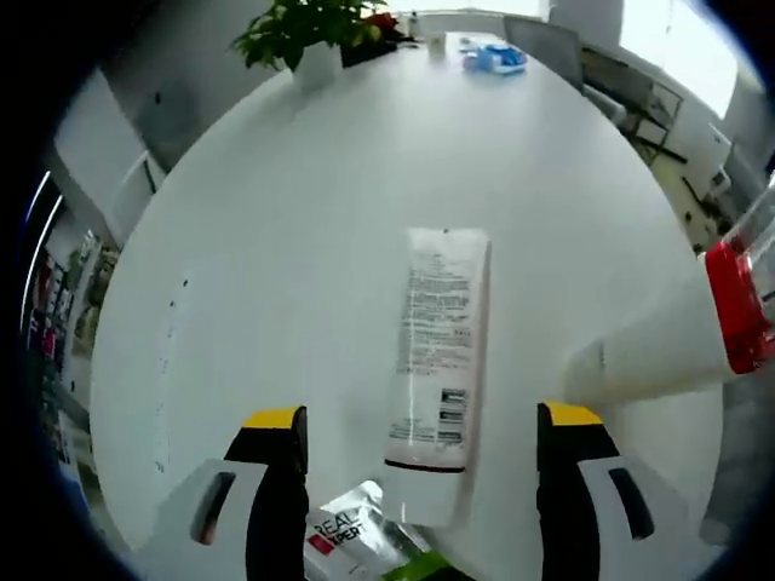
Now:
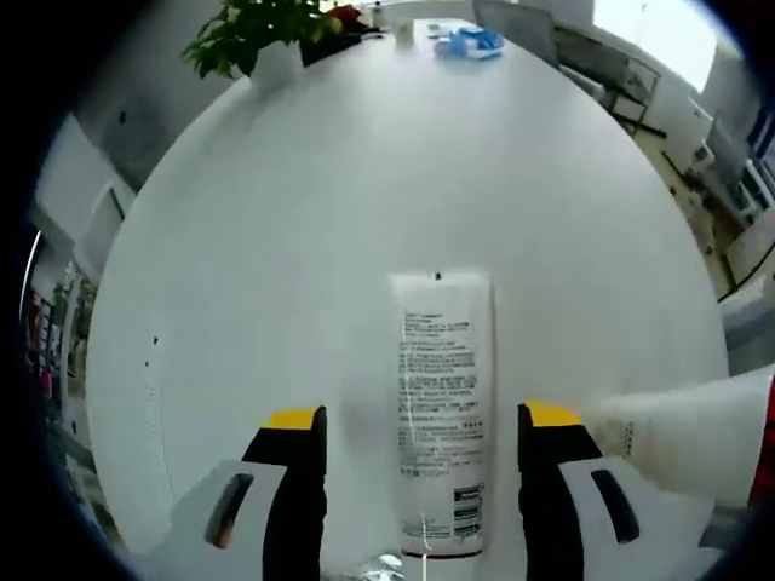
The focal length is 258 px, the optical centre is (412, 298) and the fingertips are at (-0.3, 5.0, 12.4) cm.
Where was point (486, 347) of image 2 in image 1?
[479, 279]
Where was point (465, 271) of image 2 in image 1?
[470, 229]
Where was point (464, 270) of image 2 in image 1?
[469, 229]
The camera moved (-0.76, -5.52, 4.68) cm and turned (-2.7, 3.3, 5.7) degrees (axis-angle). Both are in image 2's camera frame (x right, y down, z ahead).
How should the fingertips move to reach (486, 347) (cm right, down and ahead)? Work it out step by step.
Same point in image 1: (479, 279)
Lens distortion: small
With the camera's turn undone = (479, 279) rotated by (2.7, -3.3, -5.7) degrees = (461, 261)
Disparity in y = 261 - 347 = -86 px
Pixels from centre = 261 - 298 = -37 px
Depth = (focal length · move down - pixels from centre · move ahead) / disparity = (258 · (-5.52) - (-37) · 4.68) / (-86) = (-1424.16 - (-173.16)) / (-86) = -1251 / (-86) = 14.5 cm
Right of the camera ≈ 4.3 cm
Down from the camera ≈ 2.9 cm
From the fingertips = (right, down, depth) - fingertips = (4.3, 2.9, 14.5) - (-0.3, 5.0, 12.4) = (4.6, -2.1, 2.1) cm
Between the fingers? no
